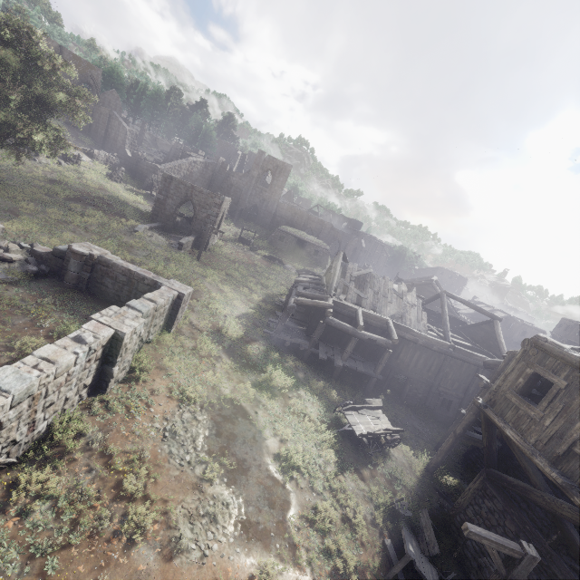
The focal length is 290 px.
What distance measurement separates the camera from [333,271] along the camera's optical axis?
74.3ft

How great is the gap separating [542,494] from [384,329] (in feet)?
40.1

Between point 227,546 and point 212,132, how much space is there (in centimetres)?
6063

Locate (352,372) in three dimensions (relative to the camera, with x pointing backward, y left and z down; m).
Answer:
(-21.16, -4.59, 5.98)

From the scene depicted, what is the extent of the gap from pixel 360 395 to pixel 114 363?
1364 centimetres

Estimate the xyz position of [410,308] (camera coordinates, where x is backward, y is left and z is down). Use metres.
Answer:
(-22.28, -9.30, 1.43)

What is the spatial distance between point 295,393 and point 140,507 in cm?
846

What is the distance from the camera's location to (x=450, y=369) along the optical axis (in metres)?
20.6

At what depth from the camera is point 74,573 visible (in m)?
6.04

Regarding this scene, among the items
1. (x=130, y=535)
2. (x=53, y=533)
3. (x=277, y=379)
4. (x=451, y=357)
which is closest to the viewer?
(x=53, y=533)

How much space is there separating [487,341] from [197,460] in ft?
78.8

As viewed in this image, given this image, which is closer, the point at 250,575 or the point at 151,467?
the point at 250,575

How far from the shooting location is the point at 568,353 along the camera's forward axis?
28.2ft

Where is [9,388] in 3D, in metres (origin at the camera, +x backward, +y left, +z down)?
(-6.11, 5.91, 2.07)

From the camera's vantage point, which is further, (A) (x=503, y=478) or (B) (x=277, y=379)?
(B) (x=277, y=379)

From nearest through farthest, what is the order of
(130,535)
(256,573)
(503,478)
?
(130,535), (256,573), (503,478)

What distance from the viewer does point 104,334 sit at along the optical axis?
8.98 metres

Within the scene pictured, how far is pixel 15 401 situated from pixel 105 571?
414cm

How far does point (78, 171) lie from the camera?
93.8 ft

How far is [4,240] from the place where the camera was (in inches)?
581

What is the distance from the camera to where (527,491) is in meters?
9.08

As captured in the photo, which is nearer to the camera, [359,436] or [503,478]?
[503,478]

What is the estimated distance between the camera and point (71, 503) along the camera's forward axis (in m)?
7.03
